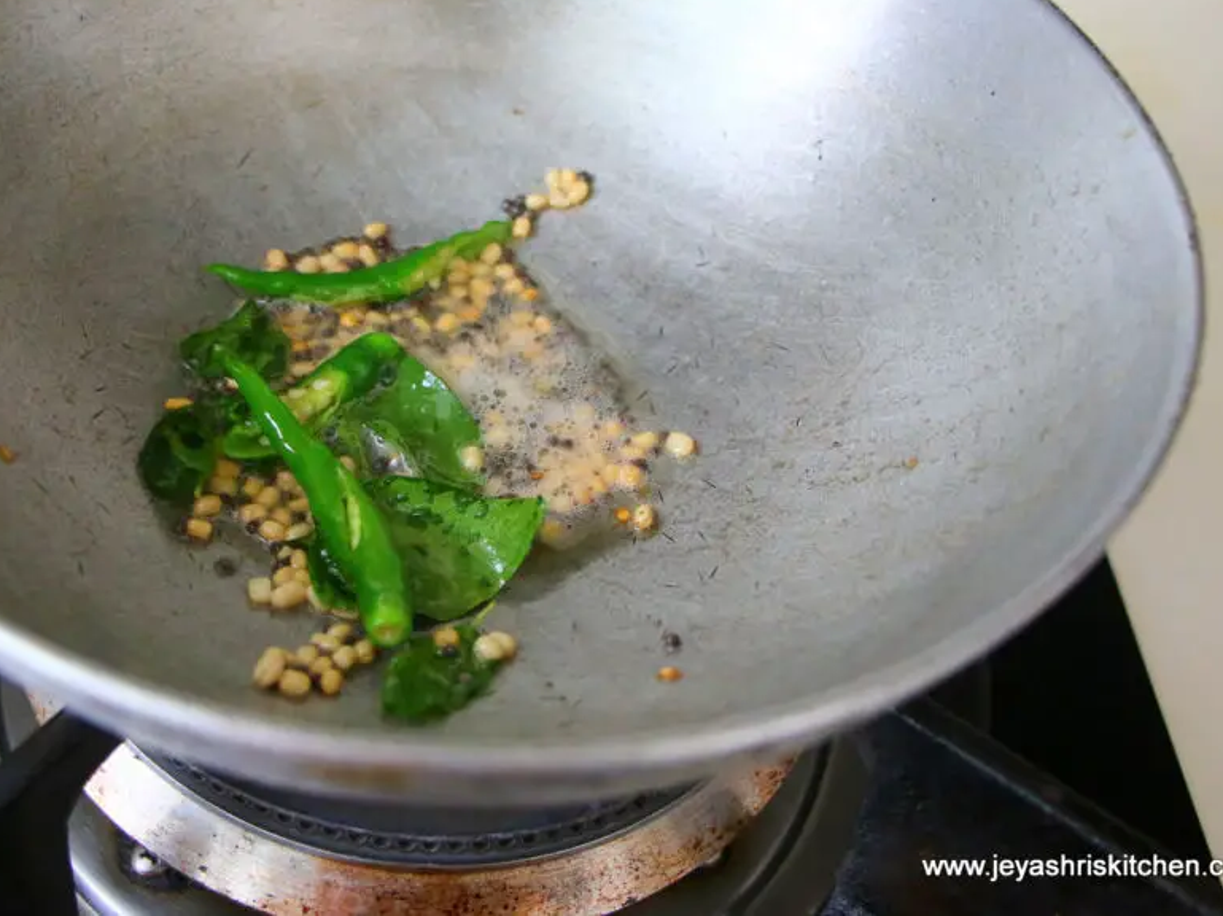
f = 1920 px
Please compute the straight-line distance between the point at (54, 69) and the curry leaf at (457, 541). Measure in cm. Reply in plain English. 10.1 centimetres or so.
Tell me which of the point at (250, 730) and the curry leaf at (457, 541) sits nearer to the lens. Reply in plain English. The point at (250, 730) is closer.
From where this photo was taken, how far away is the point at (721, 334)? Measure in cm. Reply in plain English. 32.9 centimetres from the camera.
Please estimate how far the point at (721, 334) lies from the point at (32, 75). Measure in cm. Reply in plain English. Just about 12.2 centimetres.
